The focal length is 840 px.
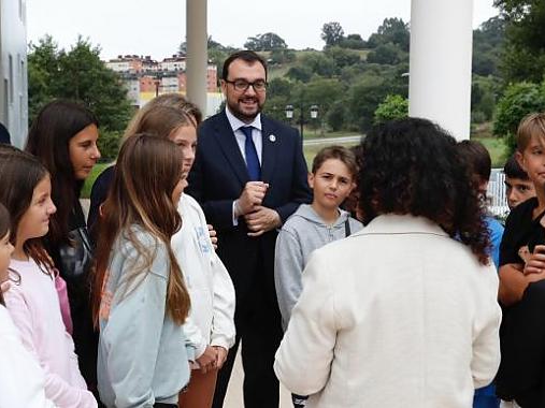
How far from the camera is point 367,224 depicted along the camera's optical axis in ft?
6.51

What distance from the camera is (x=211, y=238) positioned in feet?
9.41

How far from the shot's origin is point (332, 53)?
46.7 metres

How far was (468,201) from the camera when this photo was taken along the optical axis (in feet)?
6.23

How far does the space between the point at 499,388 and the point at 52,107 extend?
1.56 meters

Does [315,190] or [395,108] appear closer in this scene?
[315,190]

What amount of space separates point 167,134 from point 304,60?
139ft

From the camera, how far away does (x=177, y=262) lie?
2438 mm

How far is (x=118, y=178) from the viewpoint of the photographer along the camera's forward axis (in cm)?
236

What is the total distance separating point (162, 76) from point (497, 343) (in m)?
43.8

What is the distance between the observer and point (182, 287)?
2.35m

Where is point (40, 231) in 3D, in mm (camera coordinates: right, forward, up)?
(-608, 2200, -72)

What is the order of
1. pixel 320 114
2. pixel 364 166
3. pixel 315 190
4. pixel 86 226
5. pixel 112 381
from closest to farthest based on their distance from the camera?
pixel 364 166 < pixel 112 381 < pixel 86 226 < pixel 315 190 < pixel 320 114

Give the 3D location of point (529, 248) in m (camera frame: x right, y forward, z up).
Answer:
(0.74, 2.41, -0.13)

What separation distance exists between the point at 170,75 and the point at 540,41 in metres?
19.8

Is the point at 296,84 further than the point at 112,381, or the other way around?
the point at 296,84

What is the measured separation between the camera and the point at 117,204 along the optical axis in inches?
92.5

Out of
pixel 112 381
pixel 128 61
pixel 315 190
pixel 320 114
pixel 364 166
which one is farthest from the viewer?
pixel 128 61

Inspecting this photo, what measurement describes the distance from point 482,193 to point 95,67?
143 ft

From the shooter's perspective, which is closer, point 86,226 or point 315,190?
point 86,226

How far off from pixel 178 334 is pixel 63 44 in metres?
49.0

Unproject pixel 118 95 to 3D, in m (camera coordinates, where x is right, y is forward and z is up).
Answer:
(-7.88, 43.08, 5.59)

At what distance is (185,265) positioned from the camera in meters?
2.57
